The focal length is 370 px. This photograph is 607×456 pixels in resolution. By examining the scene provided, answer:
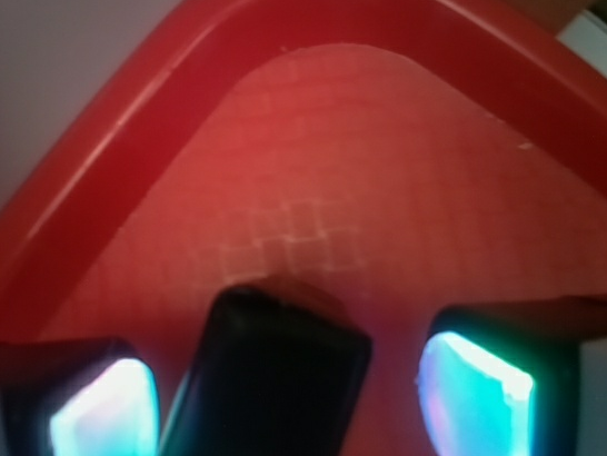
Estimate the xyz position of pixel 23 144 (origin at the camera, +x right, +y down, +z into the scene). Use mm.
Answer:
(-67, -20, 82)

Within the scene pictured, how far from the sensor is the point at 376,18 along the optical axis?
9.4 centimetres

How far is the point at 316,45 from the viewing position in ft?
0.327

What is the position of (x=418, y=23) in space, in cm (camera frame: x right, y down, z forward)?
(2.9, -5.2, 9.2)

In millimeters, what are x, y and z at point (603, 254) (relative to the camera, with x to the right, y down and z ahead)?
(81, 7, 95)

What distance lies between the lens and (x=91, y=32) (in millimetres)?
85

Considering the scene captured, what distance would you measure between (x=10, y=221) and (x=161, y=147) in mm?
38

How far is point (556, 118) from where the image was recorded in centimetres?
9.0

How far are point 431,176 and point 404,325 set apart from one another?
0.039 metres

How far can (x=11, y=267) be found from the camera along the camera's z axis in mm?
76

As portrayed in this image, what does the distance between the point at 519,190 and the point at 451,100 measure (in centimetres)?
3.0

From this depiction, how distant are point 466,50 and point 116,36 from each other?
0.286 ft

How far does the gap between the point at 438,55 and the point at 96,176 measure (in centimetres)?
9.1

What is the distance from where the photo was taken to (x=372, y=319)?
0.091 m

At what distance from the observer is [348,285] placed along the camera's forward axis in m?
0.092

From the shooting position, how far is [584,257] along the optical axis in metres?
0.094

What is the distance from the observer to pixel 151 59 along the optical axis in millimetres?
82
